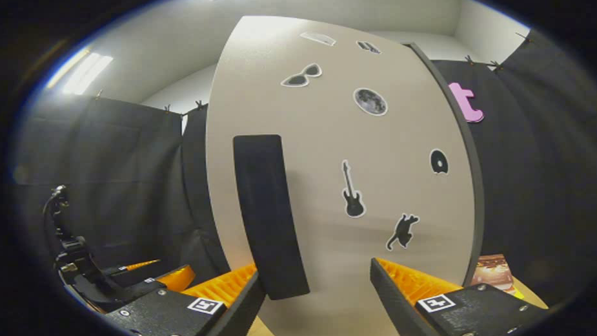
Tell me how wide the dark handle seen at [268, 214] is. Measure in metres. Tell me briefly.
The dark handle seen at [268, 214] is approximately 0.031 m in width.
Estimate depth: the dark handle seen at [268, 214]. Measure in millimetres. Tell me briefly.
In this image, the depth of the dark handle seen at [268, 214] is roughly 121 mm.
